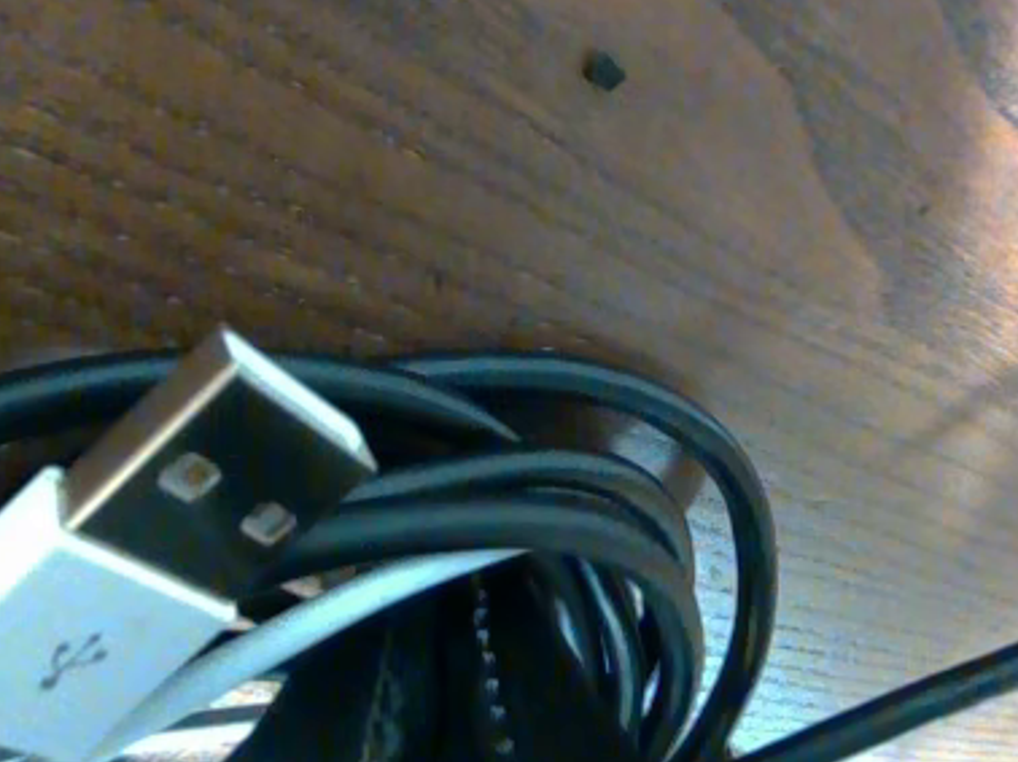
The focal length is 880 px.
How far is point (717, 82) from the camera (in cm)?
7.5
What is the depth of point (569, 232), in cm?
7.9
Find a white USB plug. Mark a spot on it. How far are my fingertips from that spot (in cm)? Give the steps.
Where the fingertips would meet: pixel (423, 605), depth: about 9.5 cm
White USB plug: pixel (106, 572), depth: about 5.5 cm
Forward = object depth - fingertip depth = 5.5 - 9.5 = -4.0 cm
Right of the fingertips: about -2.0 cm
Down from the fingertips: about -1.6 cm
Total distance = sqrt(forward^2 + right^2 + down^2) = sqrt((-4.0)^2 + (-2.0)^2 + (-1.6)^2) = 4.7 cm
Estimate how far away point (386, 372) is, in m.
0.074
